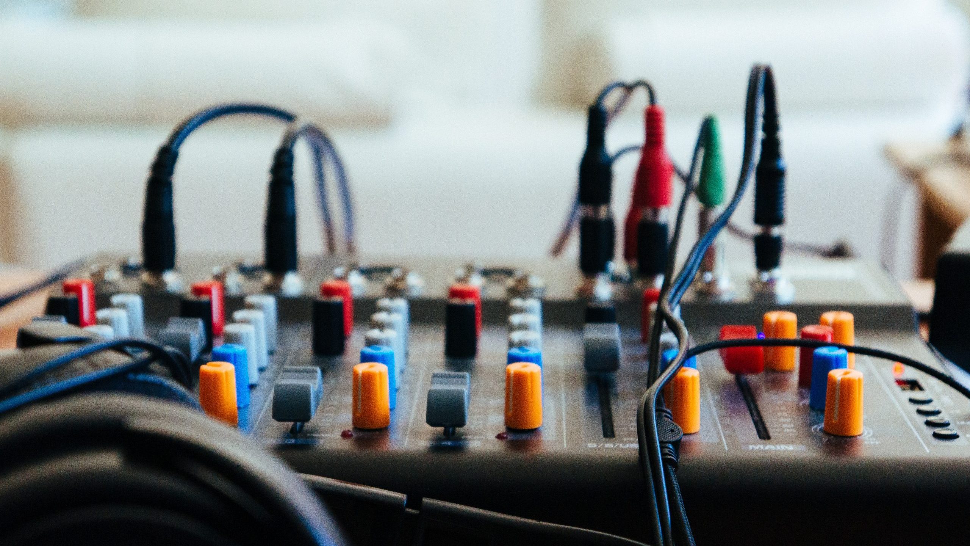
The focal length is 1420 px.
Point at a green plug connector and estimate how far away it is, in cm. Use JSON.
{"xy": [712, 168], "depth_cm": 38.2}
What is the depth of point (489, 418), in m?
0.318
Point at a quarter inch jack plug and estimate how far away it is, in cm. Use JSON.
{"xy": [770, 207], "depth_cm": 37.9}
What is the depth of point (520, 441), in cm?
30.8
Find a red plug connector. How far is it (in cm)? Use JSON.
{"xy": [648, 178], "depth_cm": 38.8}
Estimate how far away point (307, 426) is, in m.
0.314
